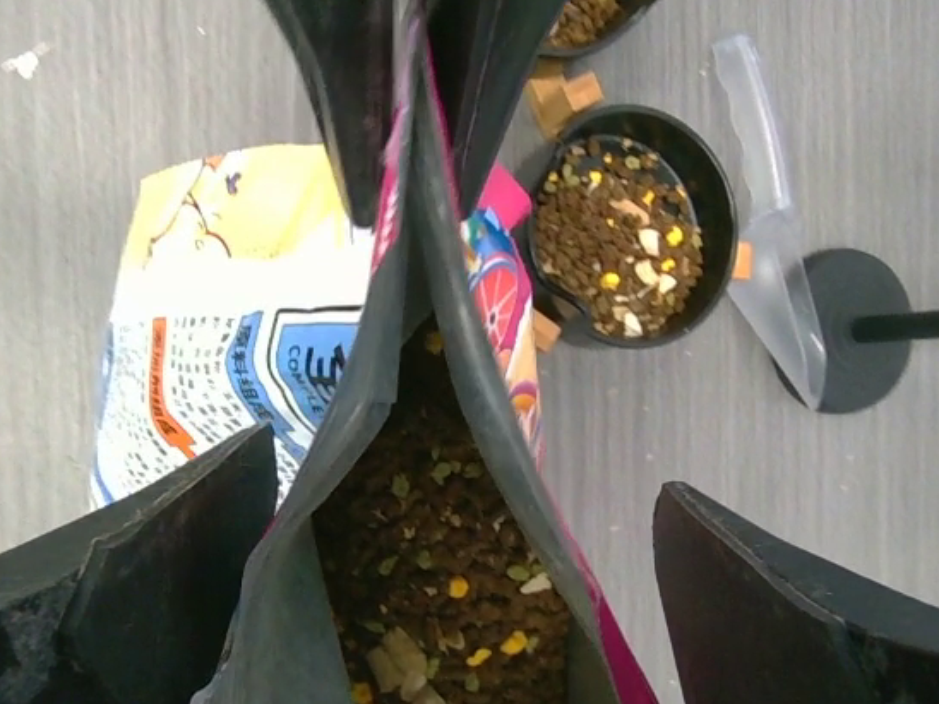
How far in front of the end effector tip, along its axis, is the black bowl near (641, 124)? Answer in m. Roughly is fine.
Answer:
about 0.29 m
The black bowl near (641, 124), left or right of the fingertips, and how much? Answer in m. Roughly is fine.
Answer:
0.09 m to the right
